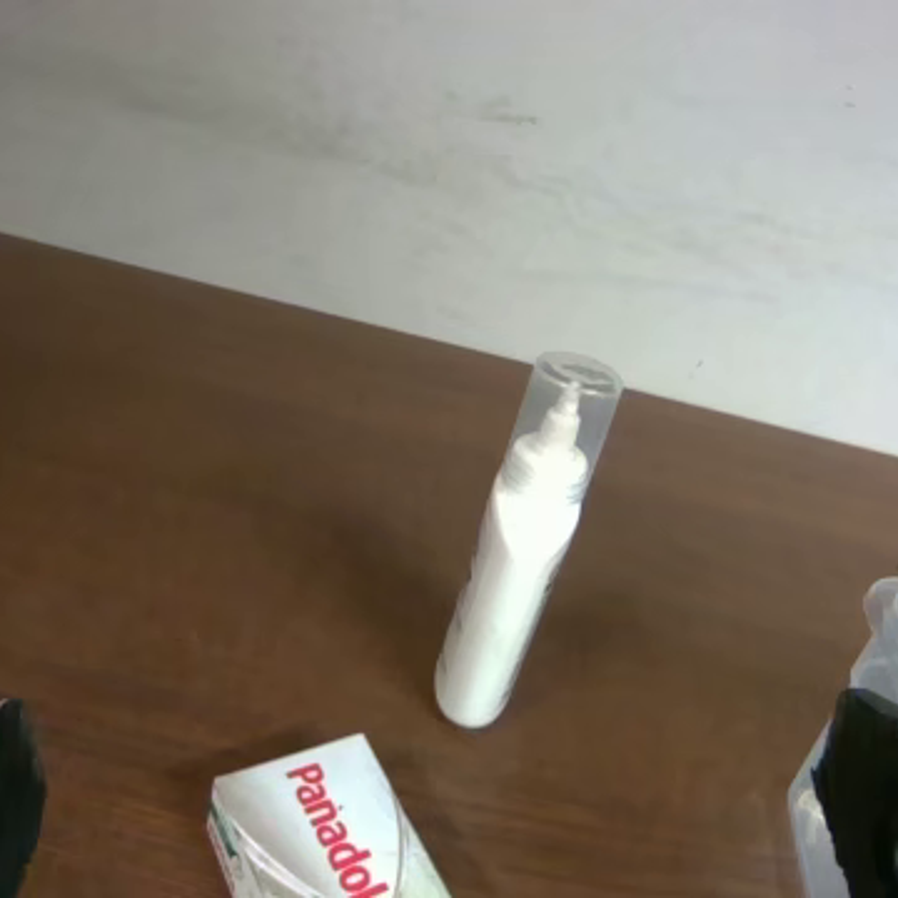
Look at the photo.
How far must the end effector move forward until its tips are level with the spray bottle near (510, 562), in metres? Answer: 0.155 metres.
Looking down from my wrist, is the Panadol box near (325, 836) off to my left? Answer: Yes.
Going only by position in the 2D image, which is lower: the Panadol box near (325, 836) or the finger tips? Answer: The Panadol box near (325, 836).
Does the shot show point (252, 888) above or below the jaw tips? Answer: Below.
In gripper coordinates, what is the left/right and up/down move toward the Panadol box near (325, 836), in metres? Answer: Left 0.032 metres and down 0.127 metres.
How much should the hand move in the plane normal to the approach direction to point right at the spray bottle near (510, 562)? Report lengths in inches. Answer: Right 0.9 inches and down 3.1 inches.
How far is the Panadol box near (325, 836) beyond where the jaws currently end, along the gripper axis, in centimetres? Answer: 8.6 centimetres.
